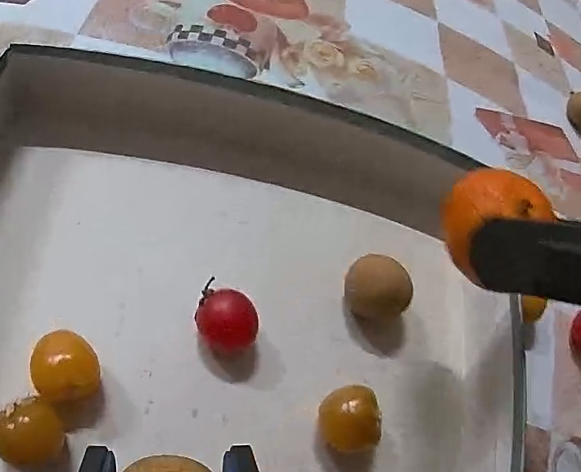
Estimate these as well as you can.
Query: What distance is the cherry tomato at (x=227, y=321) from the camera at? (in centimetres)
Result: The camera is 15.3 centimetres from the cherry tomato at (x=227, y=321).
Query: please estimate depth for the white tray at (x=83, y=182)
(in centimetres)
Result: 17.8 centimetres from the camera.
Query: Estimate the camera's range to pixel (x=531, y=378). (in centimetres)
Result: Depth: 21.0 centimetres.
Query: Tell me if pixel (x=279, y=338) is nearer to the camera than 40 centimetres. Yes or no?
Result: yes
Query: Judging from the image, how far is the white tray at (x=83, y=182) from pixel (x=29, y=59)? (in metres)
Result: ~0.054 metres
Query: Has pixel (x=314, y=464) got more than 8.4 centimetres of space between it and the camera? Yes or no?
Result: yes
